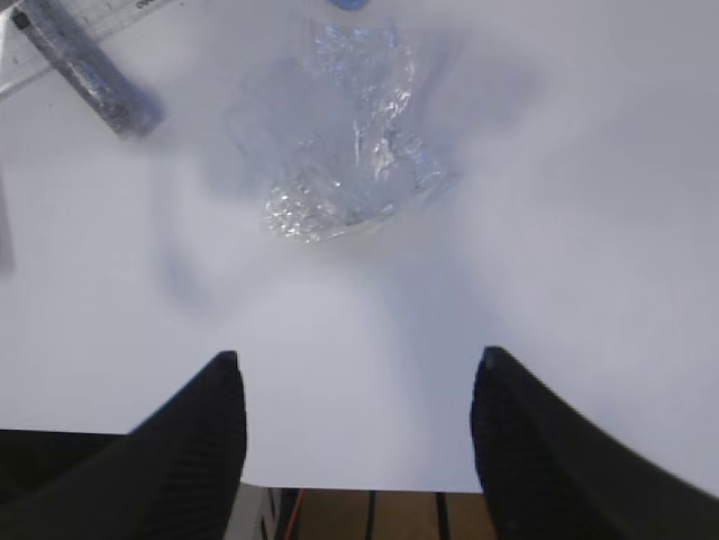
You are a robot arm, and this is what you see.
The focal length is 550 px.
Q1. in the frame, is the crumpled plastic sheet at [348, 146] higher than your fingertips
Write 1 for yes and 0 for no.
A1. 1.

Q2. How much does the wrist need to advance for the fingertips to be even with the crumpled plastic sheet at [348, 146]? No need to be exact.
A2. Approximately 0.11 metres.

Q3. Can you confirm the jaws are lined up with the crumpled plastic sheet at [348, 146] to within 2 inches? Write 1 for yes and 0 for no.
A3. 1

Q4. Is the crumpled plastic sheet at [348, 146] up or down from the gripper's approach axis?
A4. Up.

